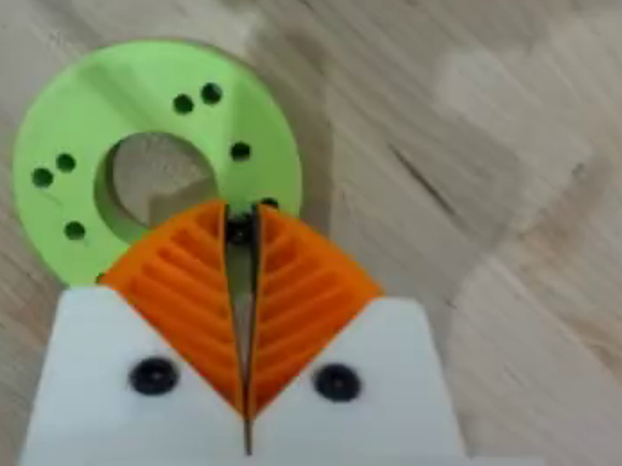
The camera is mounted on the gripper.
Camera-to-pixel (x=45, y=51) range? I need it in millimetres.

200

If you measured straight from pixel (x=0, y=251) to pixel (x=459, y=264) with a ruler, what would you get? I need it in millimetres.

159

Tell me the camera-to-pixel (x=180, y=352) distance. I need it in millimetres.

158

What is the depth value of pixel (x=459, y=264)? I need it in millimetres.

235

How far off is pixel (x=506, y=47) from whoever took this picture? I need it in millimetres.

215

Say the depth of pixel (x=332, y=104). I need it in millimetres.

214

